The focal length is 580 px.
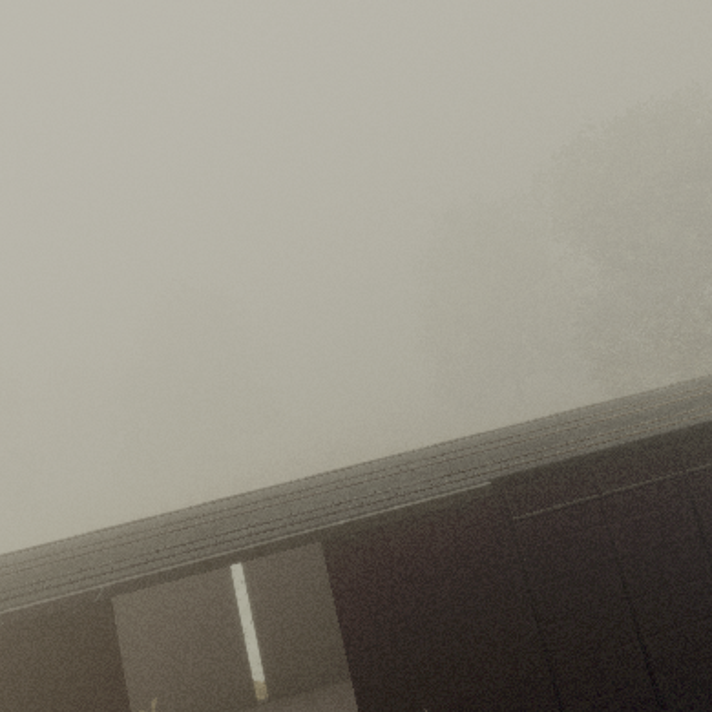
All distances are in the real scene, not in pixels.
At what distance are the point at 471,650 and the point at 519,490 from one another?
2155 mm

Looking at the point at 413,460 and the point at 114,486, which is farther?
the point at 114,486

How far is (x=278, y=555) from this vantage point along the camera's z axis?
37.1ft

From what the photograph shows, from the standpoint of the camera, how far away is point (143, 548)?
27.1 feet

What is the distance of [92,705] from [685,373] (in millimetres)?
34133

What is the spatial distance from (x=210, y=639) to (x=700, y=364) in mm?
28467

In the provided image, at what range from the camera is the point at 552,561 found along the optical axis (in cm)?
870

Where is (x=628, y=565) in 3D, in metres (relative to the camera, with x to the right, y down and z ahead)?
(3.69, 2.80, 8.90)

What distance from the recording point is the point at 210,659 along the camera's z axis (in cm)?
1101

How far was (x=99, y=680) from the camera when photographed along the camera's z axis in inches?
295

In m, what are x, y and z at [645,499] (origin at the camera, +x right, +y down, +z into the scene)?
(4.01, 1.94, 9.00)

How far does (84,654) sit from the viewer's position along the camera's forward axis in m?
7.48

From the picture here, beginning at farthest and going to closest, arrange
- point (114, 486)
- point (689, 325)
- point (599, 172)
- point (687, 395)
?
point (114, 486) → point (599, 172) → point (689, 325) → point (687, 395)

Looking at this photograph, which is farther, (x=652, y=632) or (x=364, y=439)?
(x=364, y=439)

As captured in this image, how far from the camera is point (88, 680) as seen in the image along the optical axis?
7480 mm

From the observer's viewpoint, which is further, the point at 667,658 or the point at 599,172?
the point at 599,172

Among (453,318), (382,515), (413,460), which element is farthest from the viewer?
(453,318)
